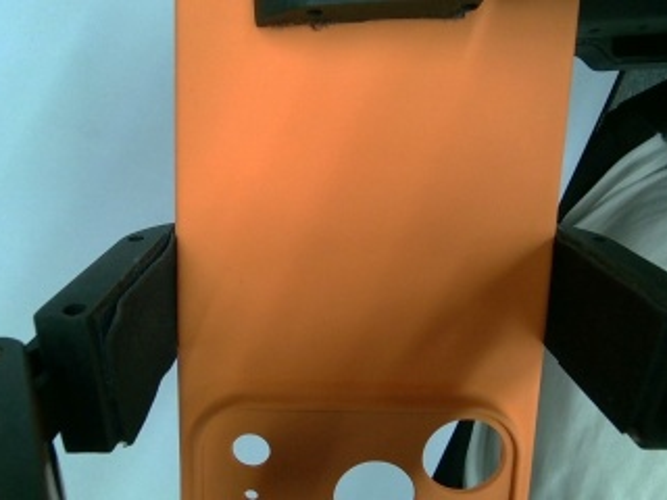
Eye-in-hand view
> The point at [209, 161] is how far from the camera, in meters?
0.081 m
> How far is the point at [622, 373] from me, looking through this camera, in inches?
2.8 in
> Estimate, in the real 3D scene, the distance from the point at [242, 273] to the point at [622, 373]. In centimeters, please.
6.5 cm
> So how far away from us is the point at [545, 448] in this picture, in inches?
10.3 in
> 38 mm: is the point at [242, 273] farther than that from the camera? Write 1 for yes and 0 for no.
1
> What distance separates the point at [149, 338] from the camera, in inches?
3.0 in
